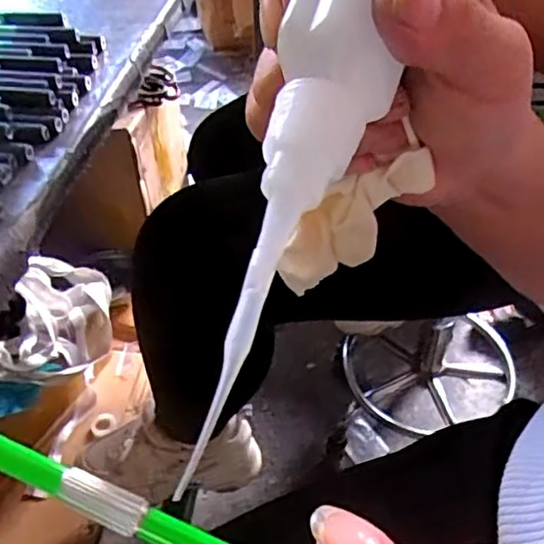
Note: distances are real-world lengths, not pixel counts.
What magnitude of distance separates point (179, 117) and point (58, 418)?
103.2 centimetres

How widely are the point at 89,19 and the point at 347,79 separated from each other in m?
0.377

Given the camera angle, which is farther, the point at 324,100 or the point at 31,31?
the point at 31,31

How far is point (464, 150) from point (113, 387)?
0.898 m

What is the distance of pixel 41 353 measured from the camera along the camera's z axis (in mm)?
853

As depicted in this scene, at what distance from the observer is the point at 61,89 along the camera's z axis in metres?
0.365

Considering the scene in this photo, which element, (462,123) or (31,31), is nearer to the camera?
(462,123)

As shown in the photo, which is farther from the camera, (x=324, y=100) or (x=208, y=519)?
(x=208, y=519)

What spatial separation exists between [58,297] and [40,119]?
594 millimetres

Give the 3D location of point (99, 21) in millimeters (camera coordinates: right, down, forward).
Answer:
(-122, -178, 456)

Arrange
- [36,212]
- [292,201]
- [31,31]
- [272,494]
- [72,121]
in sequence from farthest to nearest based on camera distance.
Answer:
[272,494] → [31,31] → [72,121] → [36,212] → [292,201]

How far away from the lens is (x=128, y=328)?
1.112m

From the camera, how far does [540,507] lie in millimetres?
327

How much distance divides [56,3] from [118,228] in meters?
0.684

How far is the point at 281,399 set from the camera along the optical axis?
1127 mm

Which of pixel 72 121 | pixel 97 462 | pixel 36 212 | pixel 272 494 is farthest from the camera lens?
pixel 272 494

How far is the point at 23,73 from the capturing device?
14.45 inches

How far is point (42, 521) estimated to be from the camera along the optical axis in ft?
2.919

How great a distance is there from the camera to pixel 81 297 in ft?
3.073

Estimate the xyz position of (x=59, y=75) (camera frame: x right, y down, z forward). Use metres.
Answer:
(-0.122, -0.114, 0.371)

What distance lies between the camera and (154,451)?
0.776 meters

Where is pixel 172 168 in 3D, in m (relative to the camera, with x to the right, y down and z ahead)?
(-0.194, -0.205, 1.263)

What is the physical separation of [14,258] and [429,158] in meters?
0.188
